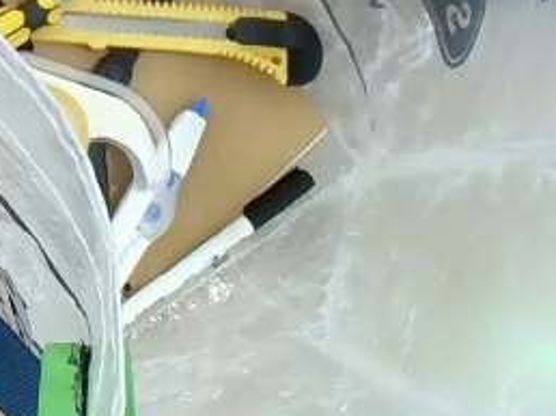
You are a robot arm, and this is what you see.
Given 910 mm, is pixel (156,244) nearer the camera than that? Reply YES or NO. YES
Given 300 mm, is pixel (304,16) nearer the camera than that? Reply YES or NO. NO
Given 170 mm, is pixel (108,89) nearer the camera than that? Reply YES or NO. NO
Given 210 mm, is pixel (171,139) nearer the camera than that? Reply YES or NO. NO
